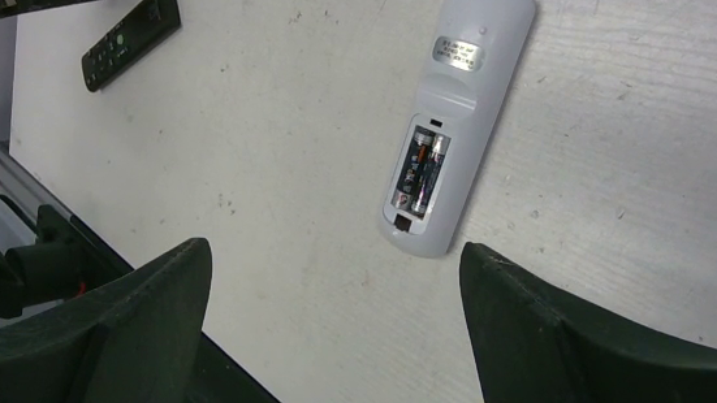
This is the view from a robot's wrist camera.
The gripper should back off from the long black remote; which way should it move sideways?
right

The long black remote is the goal; which way does the white remote control move relative to the camera: farther or closer?
farther

To place the long black remote at the white remote control, which direction across the image would it travel, left or right?
right

